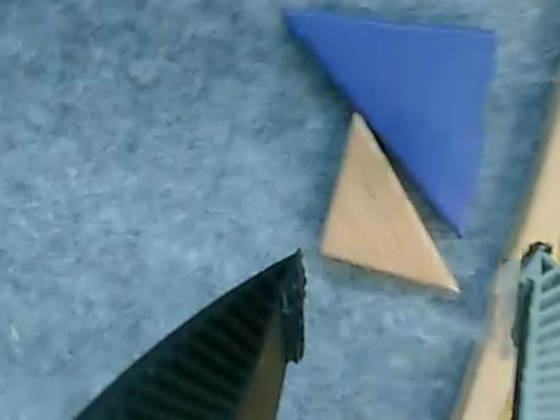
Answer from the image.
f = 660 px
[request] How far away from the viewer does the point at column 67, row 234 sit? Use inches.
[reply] 6.6
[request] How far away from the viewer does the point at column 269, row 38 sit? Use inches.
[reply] 5.9
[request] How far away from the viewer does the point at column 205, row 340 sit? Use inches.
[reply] 4.2
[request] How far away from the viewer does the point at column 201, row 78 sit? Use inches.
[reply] 6.1
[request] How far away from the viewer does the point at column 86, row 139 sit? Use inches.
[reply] 6.3
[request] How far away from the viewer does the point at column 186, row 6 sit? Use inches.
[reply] 5.9
